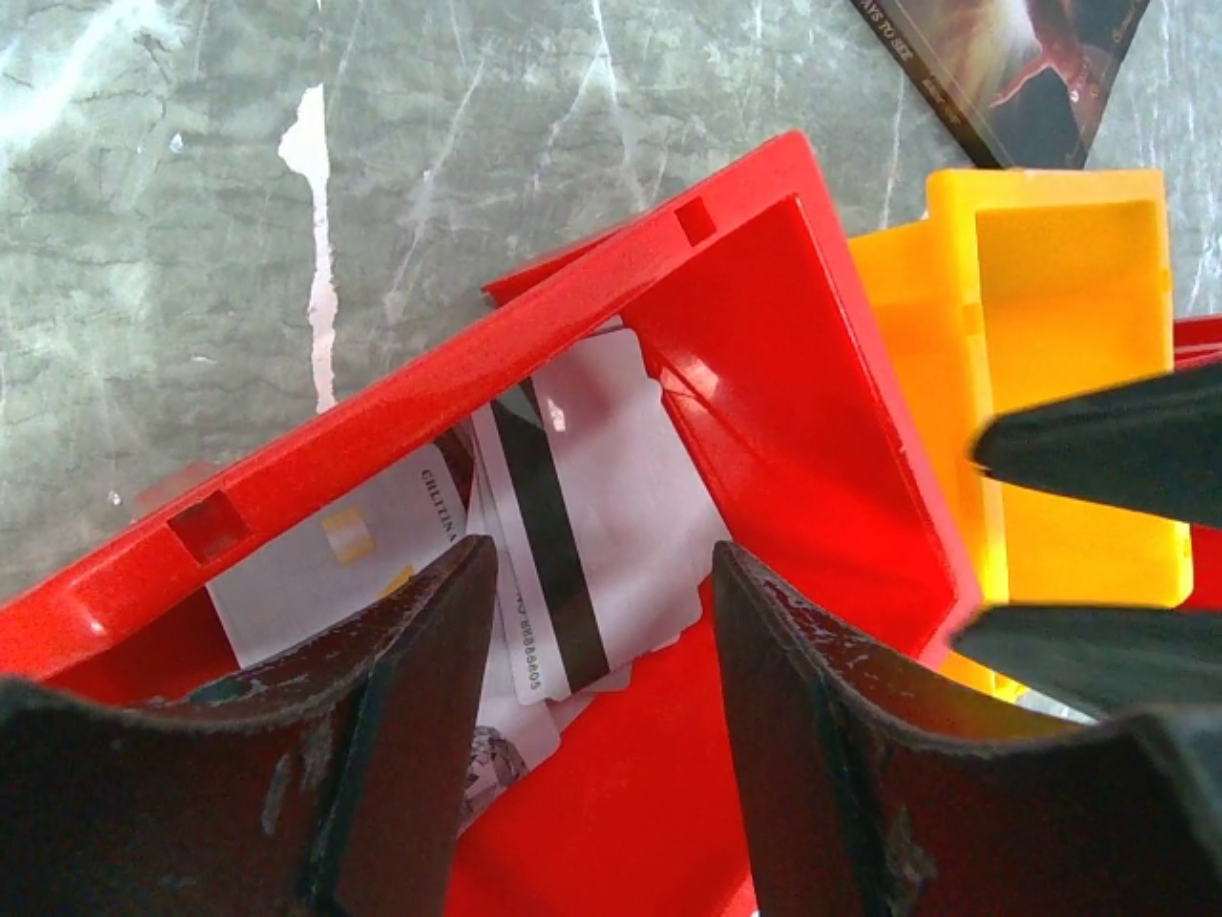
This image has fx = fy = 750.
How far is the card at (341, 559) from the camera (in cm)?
15.4
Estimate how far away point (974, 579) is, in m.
0.178
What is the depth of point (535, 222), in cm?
19.9
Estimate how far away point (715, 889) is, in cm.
14.5
